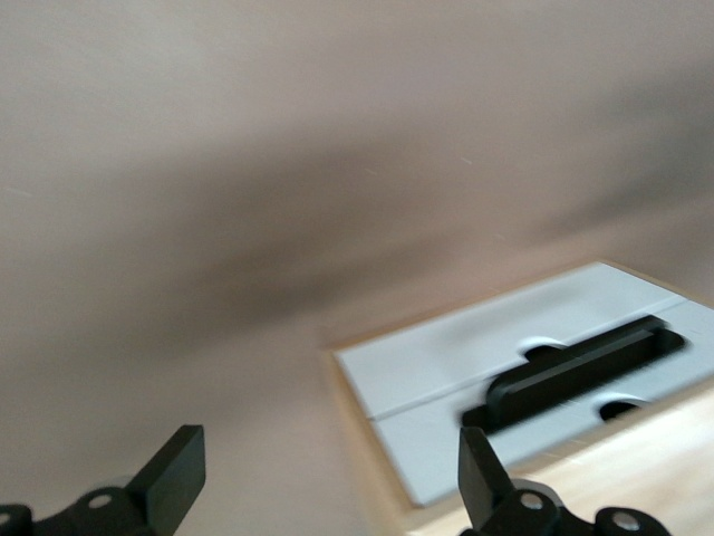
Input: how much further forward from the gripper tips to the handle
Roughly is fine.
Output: 16cm.
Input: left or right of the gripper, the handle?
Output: Right.
